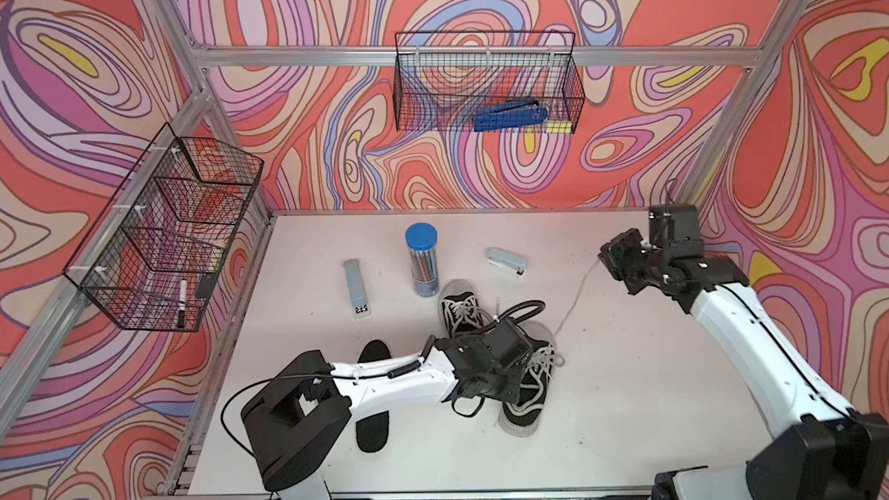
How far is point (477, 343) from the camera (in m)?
0.672
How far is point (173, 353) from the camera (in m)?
0.869
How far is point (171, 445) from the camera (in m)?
0.858
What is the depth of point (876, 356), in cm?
68.4
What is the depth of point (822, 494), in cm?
41.6
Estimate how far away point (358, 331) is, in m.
0.984
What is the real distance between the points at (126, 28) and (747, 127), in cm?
125.9
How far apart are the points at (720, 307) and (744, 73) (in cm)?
69.4
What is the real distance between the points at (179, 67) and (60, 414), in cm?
67.1
